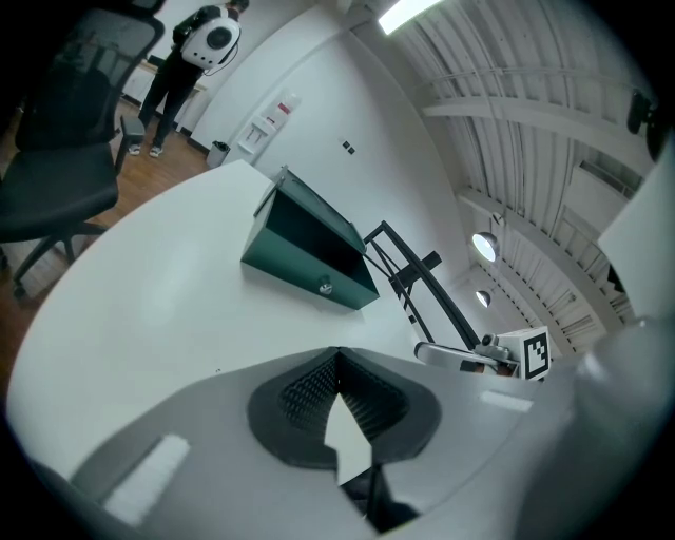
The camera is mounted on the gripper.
Prompt: whats closer to the camera the point at (x=276, y=267) or the point at (x=205, y=162)
(A) the point at (x=276, y=267)
(B) the point at (x=205, y=162)
Response: (A) the point at (x=276, y=267)

Prompt: Depth reading at the point at (x=208, y=321)?
(A) 4.9 cm
(B) 10.7 cm
(C) 7.3 cm
Response: (B) 10.7 cm

Prompt: Depth reading at the point at (x=264, y=274)?
(A) 10.2 cm
(B) 18.9 cm
Response: (B) 18.9 cm

Prompt: Distance of the point at (x=276, y=267) relative to the point at (x=239, y=247)?
(A) 3.8 cm
(B) 8.2 cm
(C) 5.6 cm
Response: (C) 5.6 cm

